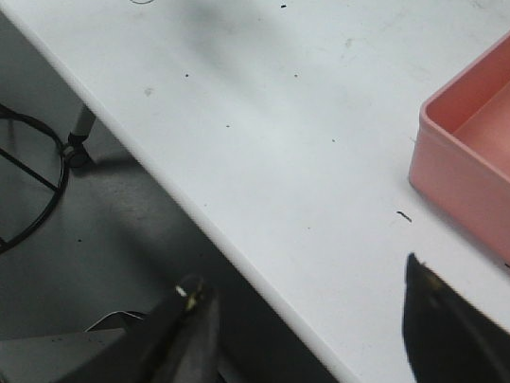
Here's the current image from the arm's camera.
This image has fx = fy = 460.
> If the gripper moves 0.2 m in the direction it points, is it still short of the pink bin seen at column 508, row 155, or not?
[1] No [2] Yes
[2] Yes
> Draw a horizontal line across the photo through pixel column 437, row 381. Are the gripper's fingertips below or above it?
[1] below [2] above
[2] above
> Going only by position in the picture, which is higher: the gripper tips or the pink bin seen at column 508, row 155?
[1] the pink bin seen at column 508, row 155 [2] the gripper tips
[1] the pink bin seen at column 508, row 155
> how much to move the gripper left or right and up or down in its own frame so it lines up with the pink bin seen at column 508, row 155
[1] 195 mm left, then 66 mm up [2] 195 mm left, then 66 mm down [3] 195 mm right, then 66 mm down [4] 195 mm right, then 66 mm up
[3] 195 mm right, then 66 mm down
